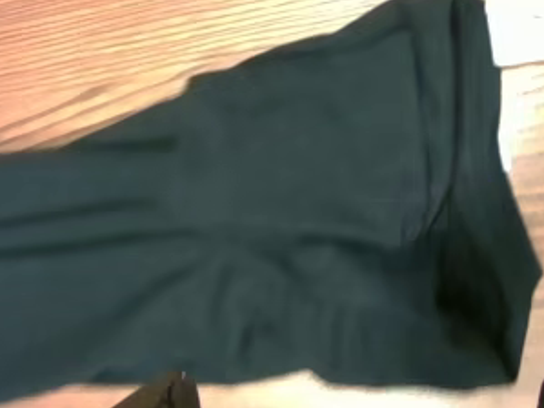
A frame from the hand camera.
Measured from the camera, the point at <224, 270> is 41 cm away.
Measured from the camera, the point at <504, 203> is 36 cm away.
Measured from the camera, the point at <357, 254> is 38 cm away.
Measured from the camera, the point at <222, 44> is 42 cm away.
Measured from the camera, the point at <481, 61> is 35 cm away.
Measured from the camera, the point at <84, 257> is 44 cm away.
